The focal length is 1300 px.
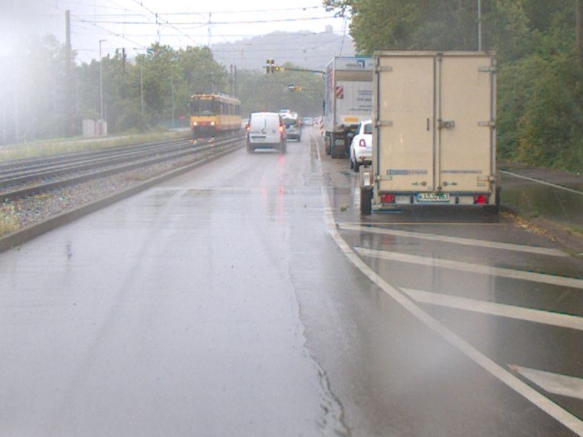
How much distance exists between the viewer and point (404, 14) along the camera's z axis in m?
74.2

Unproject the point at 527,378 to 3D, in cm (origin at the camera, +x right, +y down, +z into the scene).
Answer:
(138, 89, 775)

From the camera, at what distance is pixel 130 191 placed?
26.4 m

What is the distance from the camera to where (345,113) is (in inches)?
1932

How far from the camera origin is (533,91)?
4140 centimetres

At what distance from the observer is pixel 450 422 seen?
20406 mm

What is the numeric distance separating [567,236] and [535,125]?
1994cm

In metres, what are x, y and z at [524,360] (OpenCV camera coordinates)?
(1.48, 0.85, 8.38)

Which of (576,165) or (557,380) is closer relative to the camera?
(557,380)

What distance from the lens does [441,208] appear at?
71.3 feet

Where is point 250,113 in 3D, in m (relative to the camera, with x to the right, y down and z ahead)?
(-1.83, -4.58, 58.90)

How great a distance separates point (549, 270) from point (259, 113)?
46.0 m

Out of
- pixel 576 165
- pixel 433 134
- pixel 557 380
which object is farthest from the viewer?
pixel 576 165

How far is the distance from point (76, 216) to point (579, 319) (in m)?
11.0

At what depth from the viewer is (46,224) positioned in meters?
18.0

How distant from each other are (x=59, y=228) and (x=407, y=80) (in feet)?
20.1

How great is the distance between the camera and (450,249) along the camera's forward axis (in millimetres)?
20623

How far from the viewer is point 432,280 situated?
20643mm

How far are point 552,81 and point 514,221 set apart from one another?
1961cm

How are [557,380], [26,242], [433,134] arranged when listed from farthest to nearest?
1. [433,134]
2. [26,242]
3. [557,380]

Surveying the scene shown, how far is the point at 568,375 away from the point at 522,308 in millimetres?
2676

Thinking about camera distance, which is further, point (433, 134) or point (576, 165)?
point (576, 165)

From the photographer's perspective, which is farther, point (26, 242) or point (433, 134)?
point (433, 134)
